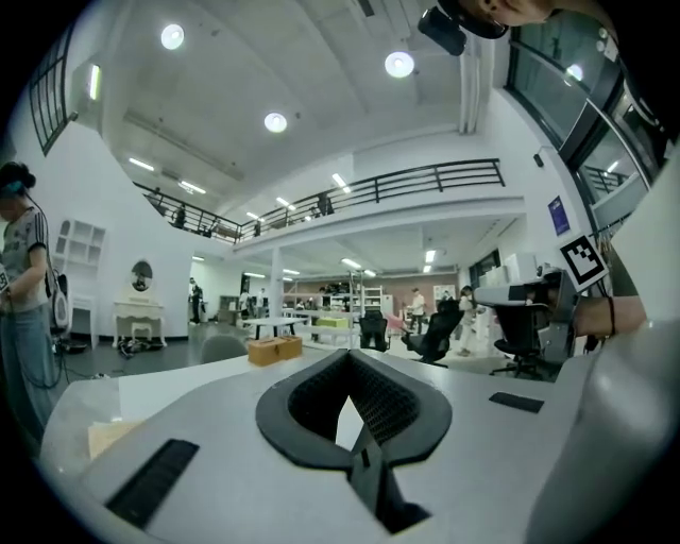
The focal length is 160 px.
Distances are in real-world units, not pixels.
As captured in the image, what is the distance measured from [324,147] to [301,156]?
0.859 metres

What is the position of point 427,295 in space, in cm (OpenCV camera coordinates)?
(360.7, 112.6, 663.2)

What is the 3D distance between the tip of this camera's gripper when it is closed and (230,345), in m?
1.185

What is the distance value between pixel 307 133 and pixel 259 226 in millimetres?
3432

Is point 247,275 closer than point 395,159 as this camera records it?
No

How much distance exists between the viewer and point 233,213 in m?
6.767

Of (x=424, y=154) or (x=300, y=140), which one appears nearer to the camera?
(x=424, y=154)

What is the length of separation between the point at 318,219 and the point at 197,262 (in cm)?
472.2

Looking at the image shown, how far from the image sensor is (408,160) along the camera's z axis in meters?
3.150

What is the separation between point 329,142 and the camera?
392.1 centimetres

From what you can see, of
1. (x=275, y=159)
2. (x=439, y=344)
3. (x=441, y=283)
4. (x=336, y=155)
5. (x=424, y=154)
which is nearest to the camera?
(x=439, y=344)

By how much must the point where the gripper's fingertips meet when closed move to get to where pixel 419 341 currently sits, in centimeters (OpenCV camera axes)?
(93.5, 86.7, 176.7)

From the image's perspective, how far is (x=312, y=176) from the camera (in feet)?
17.956

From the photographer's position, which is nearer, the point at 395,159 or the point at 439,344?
the point at 439,344

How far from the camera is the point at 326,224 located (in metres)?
3.406

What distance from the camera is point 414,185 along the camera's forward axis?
2945mm

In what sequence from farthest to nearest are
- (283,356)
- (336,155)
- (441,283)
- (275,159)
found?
(441,283) → (275,159) → (336,155) → (283,356)

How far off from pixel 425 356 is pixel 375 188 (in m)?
3.298

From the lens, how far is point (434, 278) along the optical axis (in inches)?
260.66

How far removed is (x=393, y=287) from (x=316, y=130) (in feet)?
22.418

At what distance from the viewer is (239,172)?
204.04 inches

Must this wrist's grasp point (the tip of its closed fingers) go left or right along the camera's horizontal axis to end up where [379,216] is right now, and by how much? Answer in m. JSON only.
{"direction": "right", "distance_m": 0.641}

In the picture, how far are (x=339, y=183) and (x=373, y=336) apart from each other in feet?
18.347

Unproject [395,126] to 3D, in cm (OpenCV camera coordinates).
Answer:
(127.4, -369.4, 321.3)

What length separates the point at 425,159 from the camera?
2977 mm

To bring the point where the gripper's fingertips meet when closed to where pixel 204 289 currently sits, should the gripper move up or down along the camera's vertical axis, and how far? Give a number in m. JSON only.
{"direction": "down", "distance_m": 0.622}

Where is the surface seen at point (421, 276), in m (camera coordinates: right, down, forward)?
(3.386, 0.282, 6.858)
